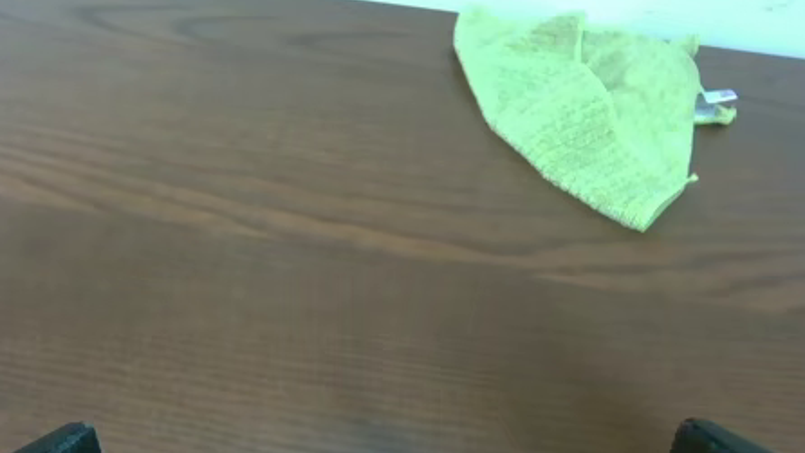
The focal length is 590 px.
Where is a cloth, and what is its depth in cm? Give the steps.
Pixel: (585, 91)
Edges: (481, 111), (692, 128)
Size in the image = sqrt((692 - 481)**2 + (128 - 111)**2) = 212 px
Actual size ~ 14.9 cm
Depth = focal length * actual size / size in the image = 590 * 14.9 / 212 = 41.5 cm
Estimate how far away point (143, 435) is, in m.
0.241
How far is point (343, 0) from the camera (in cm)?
56.9
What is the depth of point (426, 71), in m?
0.480
